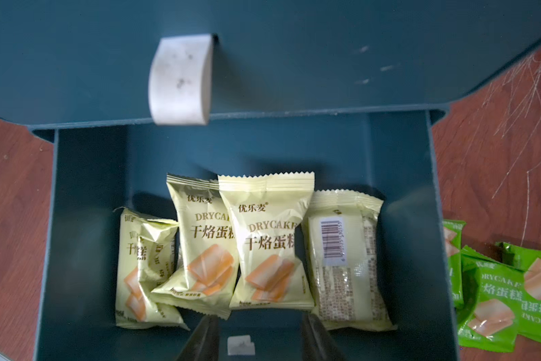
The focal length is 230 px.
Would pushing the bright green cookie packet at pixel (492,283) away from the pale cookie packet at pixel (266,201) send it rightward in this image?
Yes
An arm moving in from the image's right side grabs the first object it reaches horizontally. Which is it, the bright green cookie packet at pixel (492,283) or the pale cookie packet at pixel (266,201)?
The bright green cookie packet
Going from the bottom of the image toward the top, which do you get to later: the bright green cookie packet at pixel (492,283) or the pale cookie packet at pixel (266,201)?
The pale cookie packet
